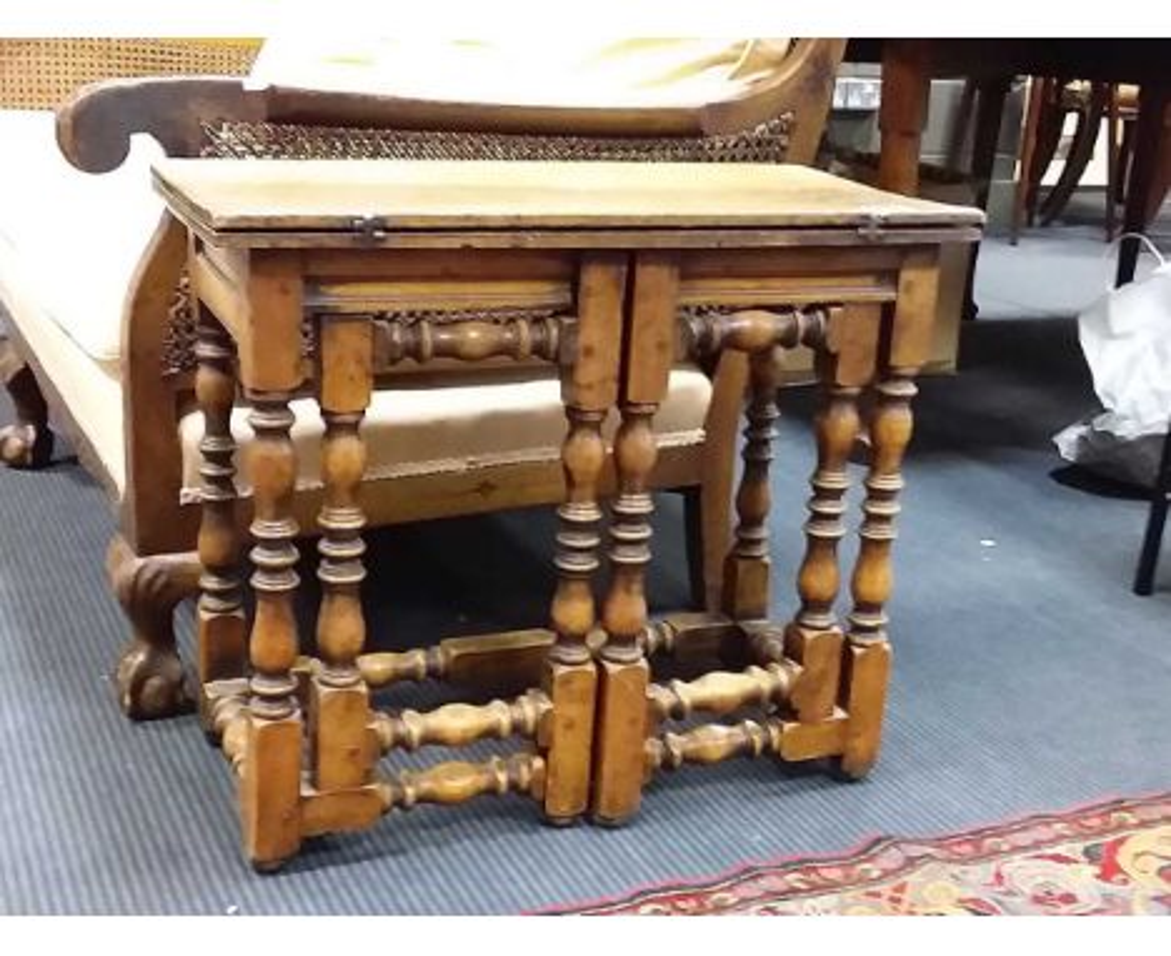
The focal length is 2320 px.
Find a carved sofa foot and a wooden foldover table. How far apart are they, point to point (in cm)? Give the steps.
Carved sofa foot: at (151, 629), depth ≈ 242.1 cm
Wooden foldover table: at (606, 356), depth ≈ 213.4 cm
Gap in the image plane ≈ 54.5 cm
Depth gap = 242.1 − 213.4 = 28.7 cm
Total distance = √(gap in the image plane² + depth gap²) = √(54.5² + 28.7²) = 61.6 cm
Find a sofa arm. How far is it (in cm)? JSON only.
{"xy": [238, 101], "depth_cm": 228.9}
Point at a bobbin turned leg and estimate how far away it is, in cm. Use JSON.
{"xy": [273, 561], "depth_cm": 209.7}
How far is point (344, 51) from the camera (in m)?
2.81
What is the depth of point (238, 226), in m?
1.96
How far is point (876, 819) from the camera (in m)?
2.33
